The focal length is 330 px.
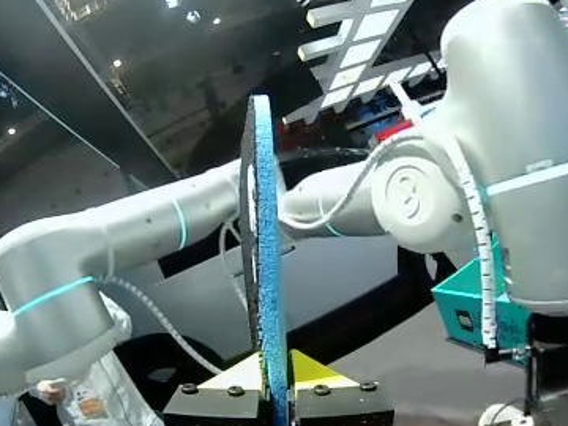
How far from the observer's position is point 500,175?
0.16 m

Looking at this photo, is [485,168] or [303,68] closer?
[485,168]

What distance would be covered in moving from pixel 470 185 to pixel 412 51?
22.915 ft

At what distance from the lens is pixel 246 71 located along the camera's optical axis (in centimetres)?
523.8

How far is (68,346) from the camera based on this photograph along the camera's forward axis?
297mm

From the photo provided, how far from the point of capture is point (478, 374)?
509 mm

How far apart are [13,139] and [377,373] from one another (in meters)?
5.62

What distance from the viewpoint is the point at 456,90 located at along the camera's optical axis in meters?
0.18

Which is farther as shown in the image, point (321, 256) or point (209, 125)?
point (209, 125)

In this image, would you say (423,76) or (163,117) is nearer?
(163,117)

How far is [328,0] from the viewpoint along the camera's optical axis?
14.620ft

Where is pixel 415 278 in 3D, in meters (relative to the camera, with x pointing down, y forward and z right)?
(0.564, 2.751, 1.163)

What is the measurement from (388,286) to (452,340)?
6.919ft

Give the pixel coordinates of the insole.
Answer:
(265, 264)

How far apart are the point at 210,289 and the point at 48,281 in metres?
2.32

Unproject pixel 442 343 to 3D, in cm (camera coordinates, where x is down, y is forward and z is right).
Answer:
(31.4, 71.1, 39.2)

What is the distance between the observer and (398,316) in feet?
8.85

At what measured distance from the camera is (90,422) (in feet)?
3.10
